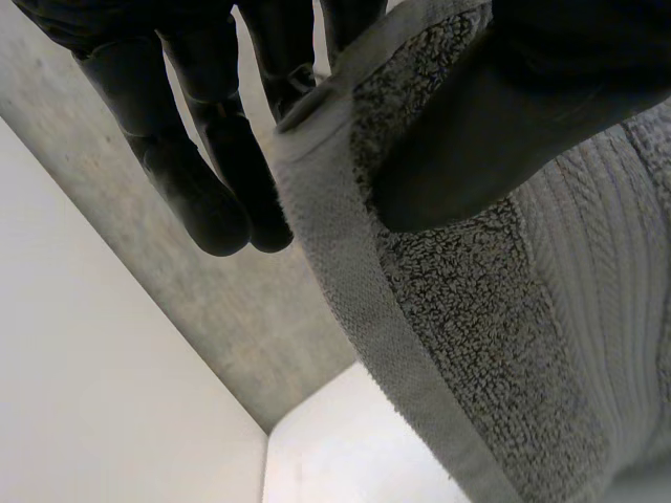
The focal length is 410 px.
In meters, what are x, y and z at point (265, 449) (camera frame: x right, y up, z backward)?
(-0.120, -0.330, -0.695)

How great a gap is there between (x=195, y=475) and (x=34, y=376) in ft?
0.706

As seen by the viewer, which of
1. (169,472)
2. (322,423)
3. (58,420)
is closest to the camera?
(58,420)

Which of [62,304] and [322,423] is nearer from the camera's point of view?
[62,304]

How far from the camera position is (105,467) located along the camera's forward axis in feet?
1.257

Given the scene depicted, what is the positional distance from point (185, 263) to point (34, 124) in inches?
12.67

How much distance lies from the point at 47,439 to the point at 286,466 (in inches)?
13.23

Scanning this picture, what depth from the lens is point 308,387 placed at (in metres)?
0.754

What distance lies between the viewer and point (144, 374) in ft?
1.754

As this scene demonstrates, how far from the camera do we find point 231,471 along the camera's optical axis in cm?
56.0

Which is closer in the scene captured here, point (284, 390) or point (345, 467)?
point (345, 467)

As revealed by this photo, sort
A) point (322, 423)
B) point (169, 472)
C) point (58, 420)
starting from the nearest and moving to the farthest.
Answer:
point (58, 420)
point (169, 472)
point (322, 423)

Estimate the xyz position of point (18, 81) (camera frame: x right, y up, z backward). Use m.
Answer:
(-0.498, 0.273, -0.639)

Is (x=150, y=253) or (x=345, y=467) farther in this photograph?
(x=150, y=253)

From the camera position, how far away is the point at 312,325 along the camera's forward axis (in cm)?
74.2

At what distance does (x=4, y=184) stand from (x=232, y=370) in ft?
1.441

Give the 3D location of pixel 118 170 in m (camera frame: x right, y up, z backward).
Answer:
(-0.362, 0.141, -0.680)

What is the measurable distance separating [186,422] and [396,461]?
0.283 metres

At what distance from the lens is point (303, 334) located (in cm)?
74.2

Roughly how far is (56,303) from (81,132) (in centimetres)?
33.0

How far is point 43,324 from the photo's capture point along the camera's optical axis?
1.436 ft

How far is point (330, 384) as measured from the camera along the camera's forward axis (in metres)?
0.743

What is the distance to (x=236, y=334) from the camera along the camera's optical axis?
28.79 inches
